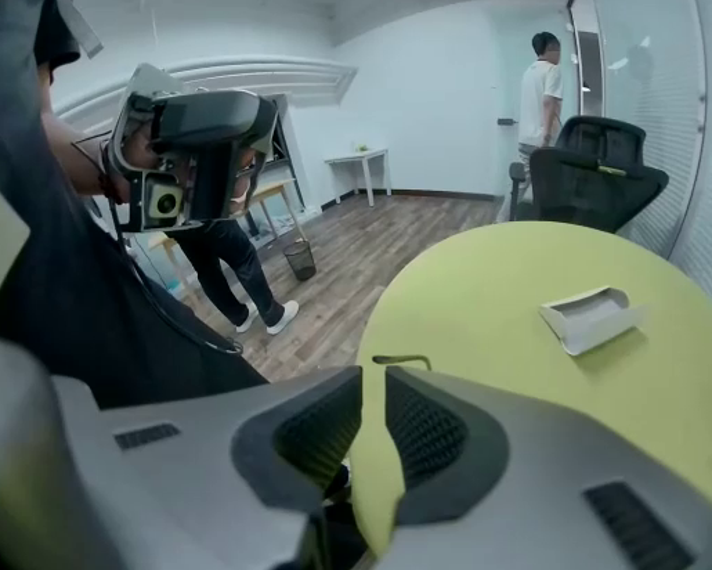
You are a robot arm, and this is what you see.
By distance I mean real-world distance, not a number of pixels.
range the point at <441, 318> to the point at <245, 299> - 1.72 m
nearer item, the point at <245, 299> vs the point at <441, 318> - the point at <441, 318>
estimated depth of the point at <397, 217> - 2.41 m
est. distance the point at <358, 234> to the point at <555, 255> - 2.01 m
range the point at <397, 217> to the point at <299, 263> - 1.37 m
